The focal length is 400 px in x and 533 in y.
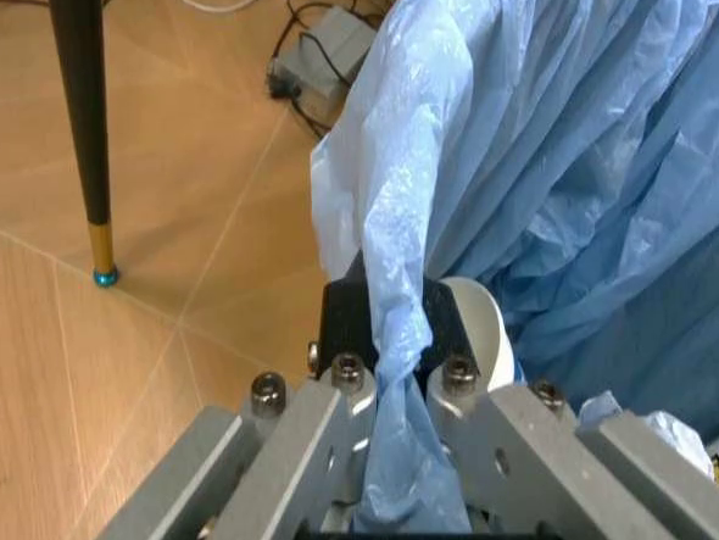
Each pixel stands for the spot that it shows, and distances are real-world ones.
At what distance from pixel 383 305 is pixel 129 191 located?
0.663 meters

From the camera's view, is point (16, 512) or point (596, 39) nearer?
point (596, 39)

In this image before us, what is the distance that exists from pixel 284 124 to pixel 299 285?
0.287 meters

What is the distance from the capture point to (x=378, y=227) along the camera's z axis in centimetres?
9.5

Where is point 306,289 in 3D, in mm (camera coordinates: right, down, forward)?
(-85, 24, 630)

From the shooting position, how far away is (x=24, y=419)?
1.478 ft

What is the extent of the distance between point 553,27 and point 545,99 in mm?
22

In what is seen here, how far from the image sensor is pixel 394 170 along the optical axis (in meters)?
0.096

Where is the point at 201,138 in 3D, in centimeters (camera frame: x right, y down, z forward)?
(-29.1, -18.2, 71.7)

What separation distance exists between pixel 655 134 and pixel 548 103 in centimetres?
5.6

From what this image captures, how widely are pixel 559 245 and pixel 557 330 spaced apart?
1.72 inches

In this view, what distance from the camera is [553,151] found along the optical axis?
175 millimetres

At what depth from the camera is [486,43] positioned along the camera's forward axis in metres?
0.123

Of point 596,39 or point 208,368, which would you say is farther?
point 208,368

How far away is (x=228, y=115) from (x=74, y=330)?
398mm

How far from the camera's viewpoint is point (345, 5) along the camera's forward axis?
1.034 metres

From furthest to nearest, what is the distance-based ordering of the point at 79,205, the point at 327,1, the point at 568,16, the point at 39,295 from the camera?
the point at 327,1
the point at 79,205
the point at 39,295
the point at 568,16

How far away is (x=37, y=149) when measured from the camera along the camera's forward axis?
621 millimetres

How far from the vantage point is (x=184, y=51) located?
810mm

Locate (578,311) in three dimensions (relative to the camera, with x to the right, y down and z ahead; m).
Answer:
(0.117, 0.017, 0.213)

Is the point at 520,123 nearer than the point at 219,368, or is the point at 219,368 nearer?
the point at 520,123

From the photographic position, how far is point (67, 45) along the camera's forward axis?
341 millimetres

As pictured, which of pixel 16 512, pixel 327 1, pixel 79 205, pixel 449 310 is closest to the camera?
pixel 449 310
